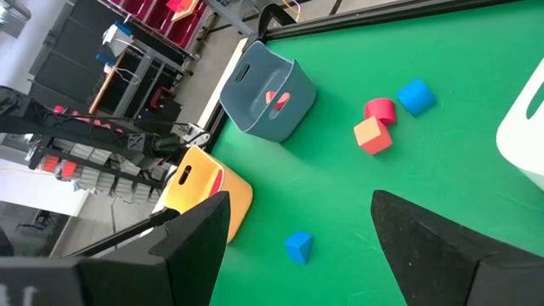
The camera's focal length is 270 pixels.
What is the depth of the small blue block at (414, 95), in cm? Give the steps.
Actual span ≈ 3.4 cm
Opposite edges: (407, 85), (424, 108)
Span in the image = √((424 − 407)² + (108 − 85)²) = 29 px
Depth = focal length × actual span ÷ span in the image = 270 × 3.4 ÷ 29 = 31.7 cm
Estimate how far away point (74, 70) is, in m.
3.374
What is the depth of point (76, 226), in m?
4.180
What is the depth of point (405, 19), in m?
0.388
